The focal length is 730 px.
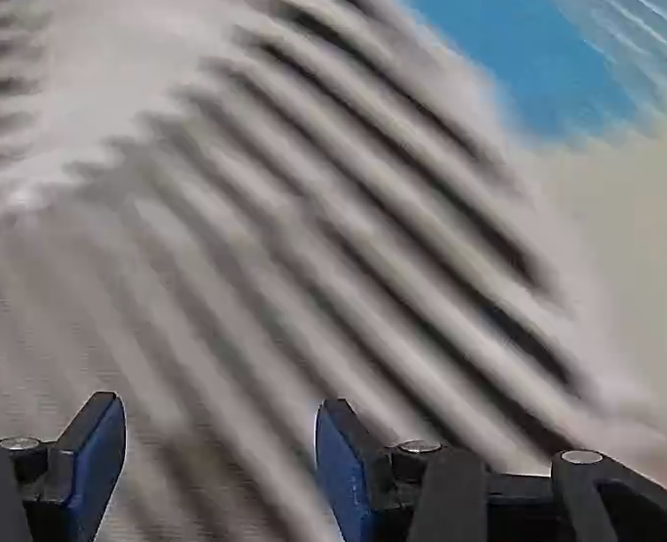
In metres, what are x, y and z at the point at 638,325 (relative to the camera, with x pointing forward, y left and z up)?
(0.203, -0.091, -0.016)

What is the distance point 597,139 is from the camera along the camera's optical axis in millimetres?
228

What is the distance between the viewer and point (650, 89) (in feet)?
0.76

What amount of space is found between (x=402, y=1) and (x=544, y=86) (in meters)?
0.06

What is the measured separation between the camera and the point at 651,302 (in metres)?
0.20

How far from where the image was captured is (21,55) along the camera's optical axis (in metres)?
0.29

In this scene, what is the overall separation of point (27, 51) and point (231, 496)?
8.27 inches

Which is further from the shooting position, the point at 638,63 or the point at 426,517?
the point at 638,63

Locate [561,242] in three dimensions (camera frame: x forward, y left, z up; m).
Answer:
(0.216, -0.070, 0.008)

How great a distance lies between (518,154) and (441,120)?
28mm

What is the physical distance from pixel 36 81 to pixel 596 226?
0.735ft

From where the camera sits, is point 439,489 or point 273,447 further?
point 273,447

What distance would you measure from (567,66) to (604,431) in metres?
0.12

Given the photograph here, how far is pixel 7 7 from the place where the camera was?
30.0cm

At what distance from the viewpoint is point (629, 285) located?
0.681 feet

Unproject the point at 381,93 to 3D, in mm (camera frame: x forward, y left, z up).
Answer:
(245, -17, 61)

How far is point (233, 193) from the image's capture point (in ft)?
0.78

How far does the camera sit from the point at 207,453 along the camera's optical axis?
20.6 centimetres

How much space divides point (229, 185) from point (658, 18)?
0.566ft

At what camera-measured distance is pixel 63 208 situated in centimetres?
25.0
